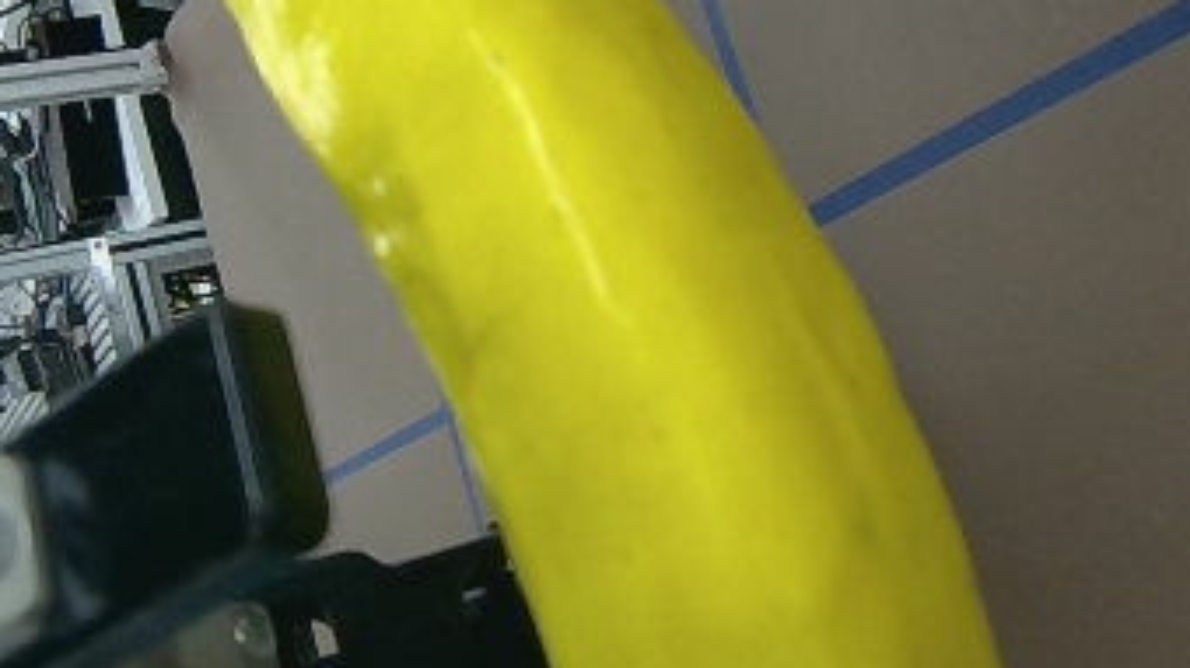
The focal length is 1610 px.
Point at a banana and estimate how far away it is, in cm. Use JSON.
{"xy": [719, 505], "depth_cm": 13.4}
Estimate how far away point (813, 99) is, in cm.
62.4
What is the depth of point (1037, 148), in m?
0.526
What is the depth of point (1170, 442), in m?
0.499
